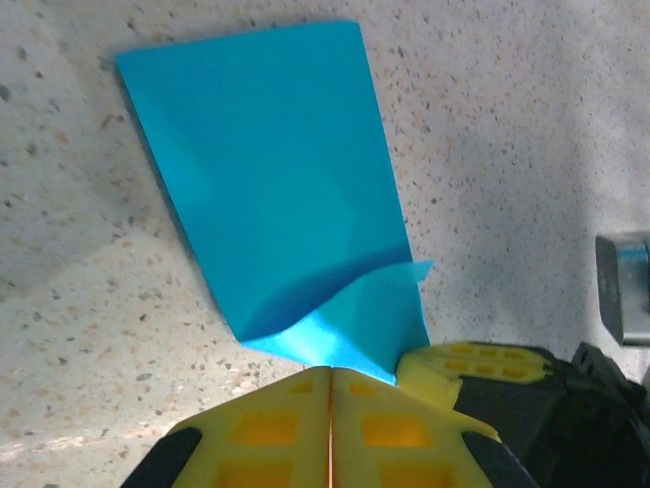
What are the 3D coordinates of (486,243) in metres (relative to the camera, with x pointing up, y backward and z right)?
(0.000, -0.236, 0.097)

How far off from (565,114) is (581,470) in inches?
9.29

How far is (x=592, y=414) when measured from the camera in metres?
0.147

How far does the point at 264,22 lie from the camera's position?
147 mm

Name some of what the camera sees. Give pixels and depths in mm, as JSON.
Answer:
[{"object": "paper", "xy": [274, 193], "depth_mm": 152}]

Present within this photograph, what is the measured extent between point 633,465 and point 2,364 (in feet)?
0.674

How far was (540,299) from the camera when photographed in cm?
27.8

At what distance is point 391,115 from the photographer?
0.186 meters

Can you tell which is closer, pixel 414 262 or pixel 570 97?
pixel 414 262

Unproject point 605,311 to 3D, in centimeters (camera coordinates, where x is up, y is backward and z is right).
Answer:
(-2.9, -16.9, 12.1)

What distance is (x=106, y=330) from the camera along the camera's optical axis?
4.86 inches

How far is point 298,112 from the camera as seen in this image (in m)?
0.156

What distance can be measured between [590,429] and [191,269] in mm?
159

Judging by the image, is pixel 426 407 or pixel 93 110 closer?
pixel 426 407

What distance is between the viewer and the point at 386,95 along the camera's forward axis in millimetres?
184

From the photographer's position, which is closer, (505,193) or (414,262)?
(414,262)

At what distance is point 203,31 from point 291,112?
0.041 m

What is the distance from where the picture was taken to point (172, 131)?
0.426ft
